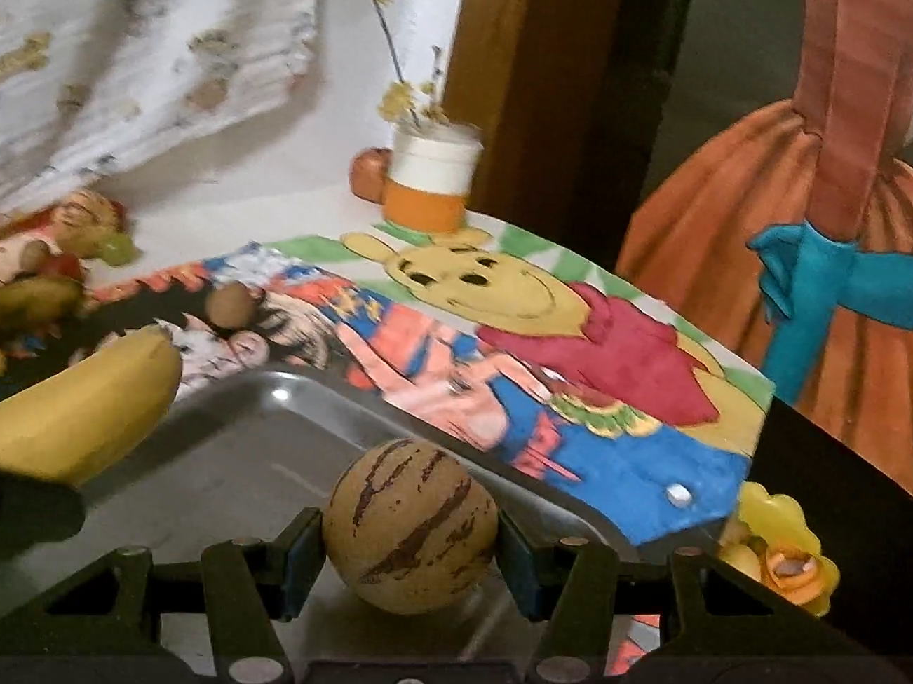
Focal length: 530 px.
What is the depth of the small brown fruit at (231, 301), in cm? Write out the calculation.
Actual size ≈ 2.9 cm
Edges: (226, 331), (236, 282)
Size in pixels = √((236 − 226)² + (331 − 282)²) = 50 px
Distance = focal length × actual size ÷ size in pixels = 530 × 2.9 ÷ 50 = 30.7 cm
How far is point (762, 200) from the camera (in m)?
0.487
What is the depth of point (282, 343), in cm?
29.3
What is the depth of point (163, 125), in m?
0.359
